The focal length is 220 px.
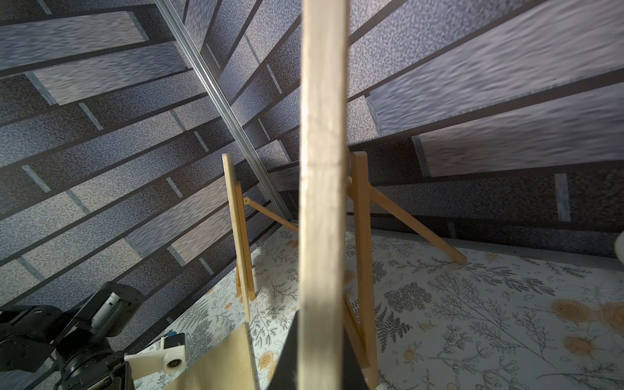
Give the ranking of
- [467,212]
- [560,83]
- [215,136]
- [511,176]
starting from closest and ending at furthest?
[560,83]
[511,176]
[467,212]
[215,136]

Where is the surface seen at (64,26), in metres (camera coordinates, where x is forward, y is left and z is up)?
(0.566, 0.650, 0.409)

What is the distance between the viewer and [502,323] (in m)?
0.268

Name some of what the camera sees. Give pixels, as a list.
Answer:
- standing easel (363, 235)

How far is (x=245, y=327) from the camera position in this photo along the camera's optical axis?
48.5 cm

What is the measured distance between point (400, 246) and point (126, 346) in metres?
0.820

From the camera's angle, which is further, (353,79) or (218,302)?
(218,302)

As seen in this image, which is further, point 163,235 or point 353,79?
point 163,235

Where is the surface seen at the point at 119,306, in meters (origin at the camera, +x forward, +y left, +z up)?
(0.367, 0.330, -0.173)

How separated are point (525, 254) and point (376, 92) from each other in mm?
334

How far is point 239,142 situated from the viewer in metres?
0.824

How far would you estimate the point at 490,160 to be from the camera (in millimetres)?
330

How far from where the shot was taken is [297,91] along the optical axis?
0.529m

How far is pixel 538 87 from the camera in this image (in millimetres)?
259

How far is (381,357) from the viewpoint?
0.994 feet

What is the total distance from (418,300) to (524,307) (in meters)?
0.125

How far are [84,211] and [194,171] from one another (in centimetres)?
29.1

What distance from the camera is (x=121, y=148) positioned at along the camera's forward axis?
63.2cm
